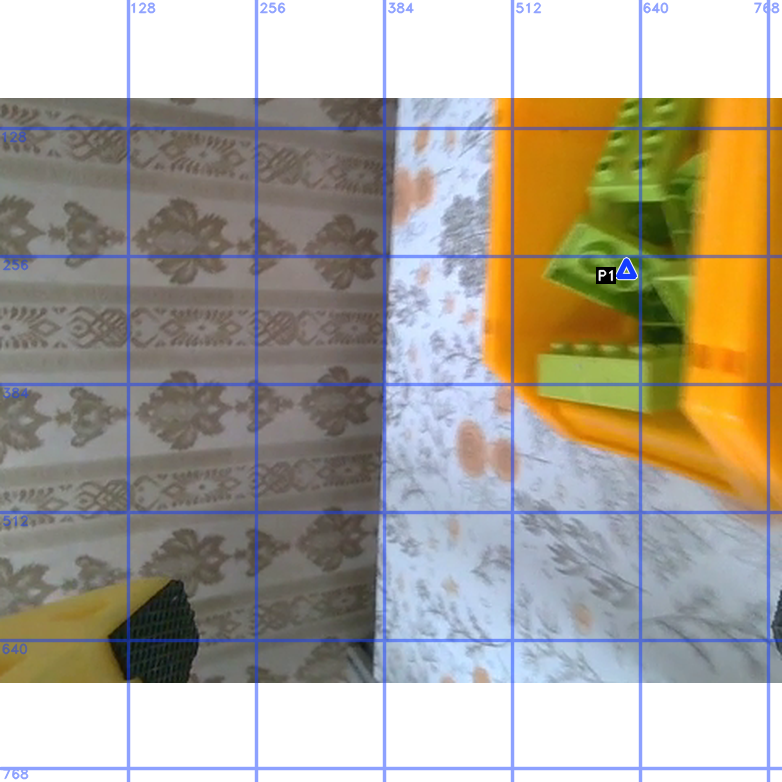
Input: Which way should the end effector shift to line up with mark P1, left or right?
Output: Right
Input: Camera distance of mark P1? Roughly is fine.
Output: 261 mm
